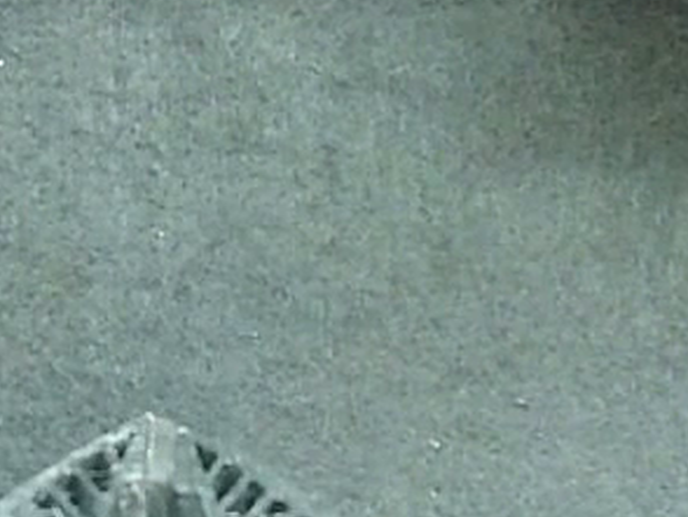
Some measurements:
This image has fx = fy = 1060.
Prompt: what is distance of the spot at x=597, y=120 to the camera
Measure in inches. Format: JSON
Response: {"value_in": 6.6}

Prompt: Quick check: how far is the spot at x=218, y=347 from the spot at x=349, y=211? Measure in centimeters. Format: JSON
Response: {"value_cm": 2.9}

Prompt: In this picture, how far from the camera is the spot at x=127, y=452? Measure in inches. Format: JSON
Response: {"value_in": 4.7}

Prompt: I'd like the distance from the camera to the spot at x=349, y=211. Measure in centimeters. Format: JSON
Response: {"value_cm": 16.1}

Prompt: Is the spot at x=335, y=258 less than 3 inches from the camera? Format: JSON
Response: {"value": false}

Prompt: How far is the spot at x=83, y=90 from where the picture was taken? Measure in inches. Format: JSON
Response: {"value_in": 6.4}

